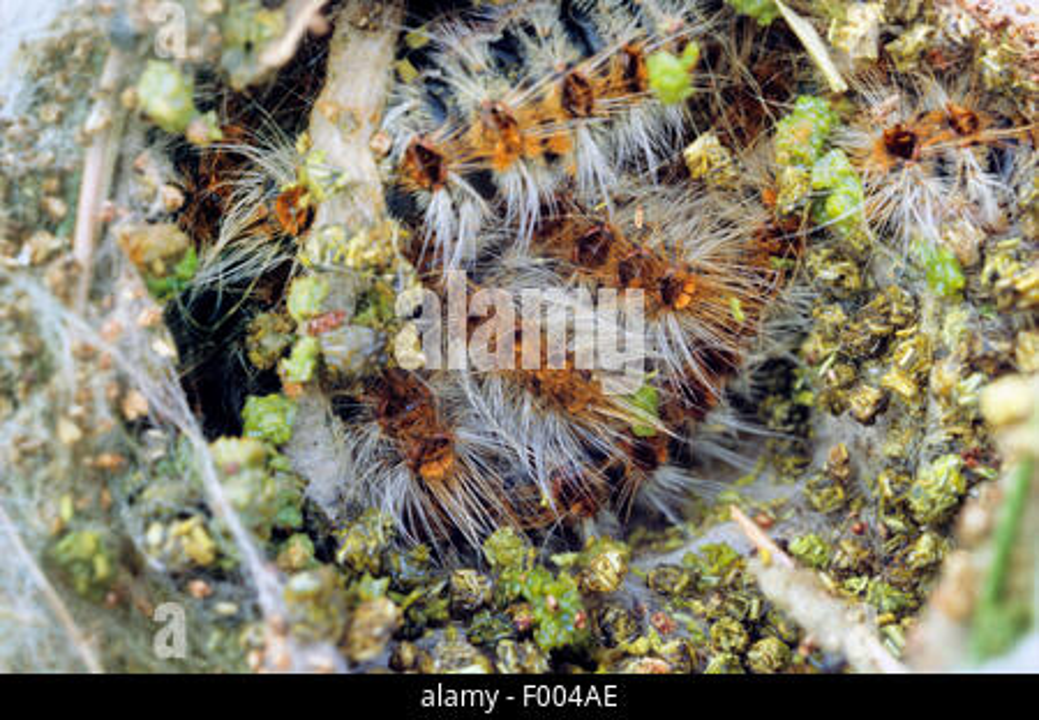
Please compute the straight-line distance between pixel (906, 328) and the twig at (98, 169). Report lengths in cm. roughly 3.1 cm
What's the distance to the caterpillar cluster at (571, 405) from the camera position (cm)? Around 6.0 cm.
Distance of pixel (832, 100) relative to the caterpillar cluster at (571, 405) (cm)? Somewhere around 1.6 cm.
